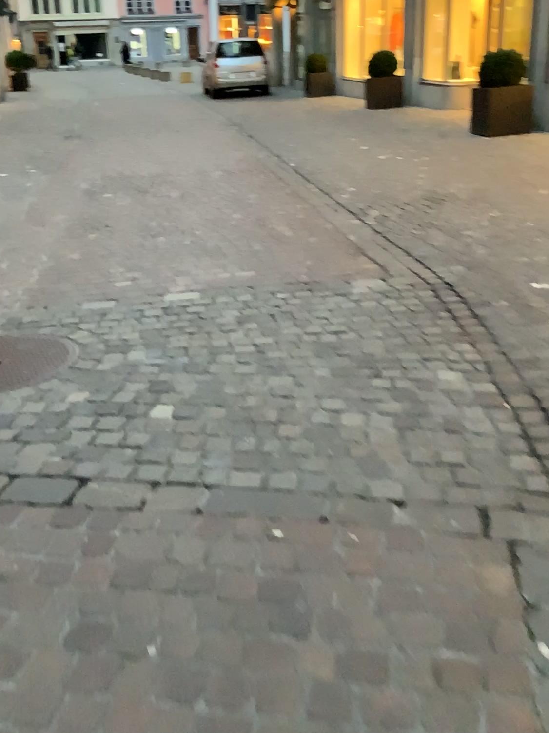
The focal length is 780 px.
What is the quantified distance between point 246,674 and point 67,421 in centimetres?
142

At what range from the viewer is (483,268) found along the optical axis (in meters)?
4.39

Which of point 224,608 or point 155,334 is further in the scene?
point 155,334

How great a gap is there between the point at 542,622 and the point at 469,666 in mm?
236

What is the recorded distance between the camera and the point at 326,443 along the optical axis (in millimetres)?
2612

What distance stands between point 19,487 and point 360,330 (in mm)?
1739

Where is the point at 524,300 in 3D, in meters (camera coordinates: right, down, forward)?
(1.24, -0.33, 3.89)

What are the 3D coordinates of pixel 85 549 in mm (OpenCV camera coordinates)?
(-505, 489, 2093)

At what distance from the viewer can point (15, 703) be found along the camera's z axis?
1.60 m

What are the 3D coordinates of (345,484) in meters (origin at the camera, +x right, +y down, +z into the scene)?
(0.21, 0.35, 2.38)

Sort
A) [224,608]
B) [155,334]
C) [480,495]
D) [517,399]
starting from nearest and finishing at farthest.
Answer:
[224,608] < [480,495] < [517,399] < [155,334]

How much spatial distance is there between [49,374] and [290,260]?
1.83m

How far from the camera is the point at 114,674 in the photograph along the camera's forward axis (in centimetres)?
168

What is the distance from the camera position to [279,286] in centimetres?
421

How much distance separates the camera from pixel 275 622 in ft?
5.94

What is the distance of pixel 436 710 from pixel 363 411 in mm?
1345

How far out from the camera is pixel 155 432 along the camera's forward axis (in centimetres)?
272

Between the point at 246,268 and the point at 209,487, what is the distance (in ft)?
7.61

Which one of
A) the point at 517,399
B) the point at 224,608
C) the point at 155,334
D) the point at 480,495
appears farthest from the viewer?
the point at 155,334

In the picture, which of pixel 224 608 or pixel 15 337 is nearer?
pixel 224 608

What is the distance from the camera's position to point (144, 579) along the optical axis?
197 centimetres

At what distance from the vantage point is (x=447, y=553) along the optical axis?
205 cm

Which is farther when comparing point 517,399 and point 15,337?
point 15,337
